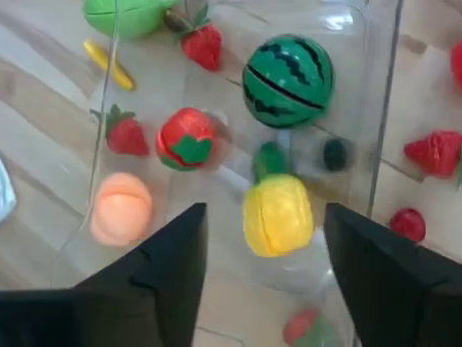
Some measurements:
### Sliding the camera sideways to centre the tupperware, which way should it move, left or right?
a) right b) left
a

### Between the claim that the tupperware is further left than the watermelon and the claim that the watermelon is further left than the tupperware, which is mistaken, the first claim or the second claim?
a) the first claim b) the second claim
a

